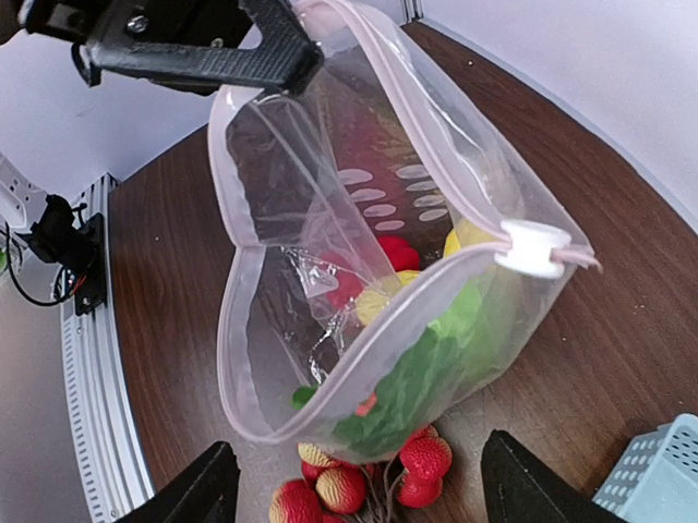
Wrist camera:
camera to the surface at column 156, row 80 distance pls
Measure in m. 0.101 metres
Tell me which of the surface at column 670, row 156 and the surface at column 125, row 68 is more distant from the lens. the surface at column 670, row 156
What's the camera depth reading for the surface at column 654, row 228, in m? 0.334 metres
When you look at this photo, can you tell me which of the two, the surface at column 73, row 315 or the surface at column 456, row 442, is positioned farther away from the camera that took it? the surface at column 73, row 315
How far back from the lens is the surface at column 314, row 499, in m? 0.256 metres
